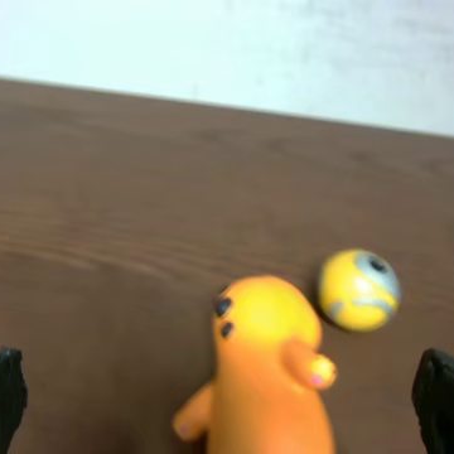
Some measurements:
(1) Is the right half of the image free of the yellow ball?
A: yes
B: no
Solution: B: no
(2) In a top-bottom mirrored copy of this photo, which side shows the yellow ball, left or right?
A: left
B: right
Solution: B: right
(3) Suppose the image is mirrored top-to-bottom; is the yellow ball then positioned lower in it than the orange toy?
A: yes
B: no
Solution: A: yes
